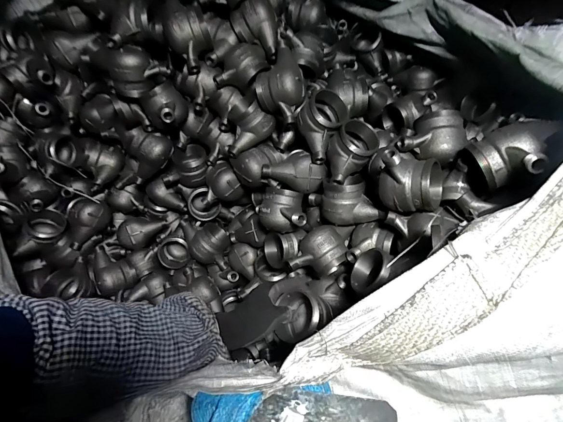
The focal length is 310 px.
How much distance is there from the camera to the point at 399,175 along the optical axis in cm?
45.0

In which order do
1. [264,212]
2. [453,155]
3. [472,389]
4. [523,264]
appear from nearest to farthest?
[523,264]
[472,389]
[453,155]
[264,212]

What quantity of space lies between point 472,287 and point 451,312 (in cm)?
3.3

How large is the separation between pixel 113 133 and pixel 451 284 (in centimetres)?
76.5

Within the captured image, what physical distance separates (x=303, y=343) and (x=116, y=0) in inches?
26.26

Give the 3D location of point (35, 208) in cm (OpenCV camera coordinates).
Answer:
(-56.8, -0.6, 70.6)

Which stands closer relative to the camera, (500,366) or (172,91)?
(500,366)

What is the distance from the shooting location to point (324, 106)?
0.603m

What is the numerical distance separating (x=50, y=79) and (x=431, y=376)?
83.5cm

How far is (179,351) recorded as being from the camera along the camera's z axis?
1.130ft

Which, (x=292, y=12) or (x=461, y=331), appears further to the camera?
(x=292, y=12)

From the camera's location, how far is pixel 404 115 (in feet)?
2.130

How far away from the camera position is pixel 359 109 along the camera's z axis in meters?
0.653

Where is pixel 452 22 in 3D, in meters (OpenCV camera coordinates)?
(0.334, -0.368, 0.598)

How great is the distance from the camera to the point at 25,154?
71.4 centimetres

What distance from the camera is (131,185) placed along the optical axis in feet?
2.644

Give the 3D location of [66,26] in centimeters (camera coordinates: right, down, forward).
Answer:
(-47.1, -40.5, 66.9)

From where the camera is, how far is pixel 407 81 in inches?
32.63

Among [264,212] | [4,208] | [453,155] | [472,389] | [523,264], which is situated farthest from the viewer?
[4,208]

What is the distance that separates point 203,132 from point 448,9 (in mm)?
558

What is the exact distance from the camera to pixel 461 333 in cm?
29.9

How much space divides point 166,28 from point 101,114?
28.2 cm

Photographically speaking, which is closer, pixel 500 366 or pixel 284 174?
pixel 500 366
